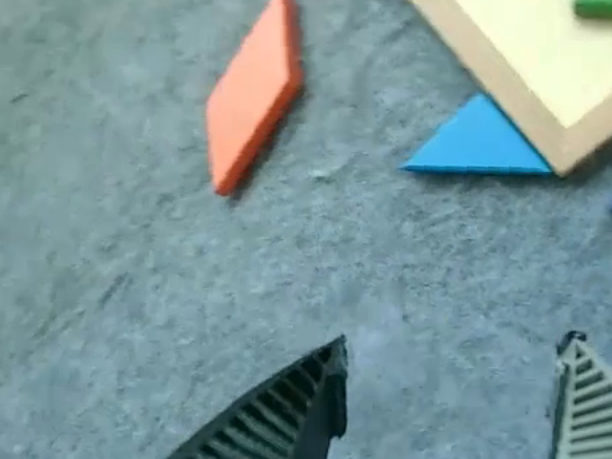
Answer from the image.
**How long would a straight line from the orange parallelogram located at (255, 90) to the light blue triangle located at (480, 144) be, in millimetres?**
87 mm

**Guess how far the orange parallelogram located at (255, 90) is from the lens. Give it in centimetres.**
22.1 cm

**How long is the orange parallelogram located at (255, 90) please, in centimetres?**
6.2 cm

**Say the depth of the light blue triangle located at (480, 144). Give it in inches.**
7.6 in

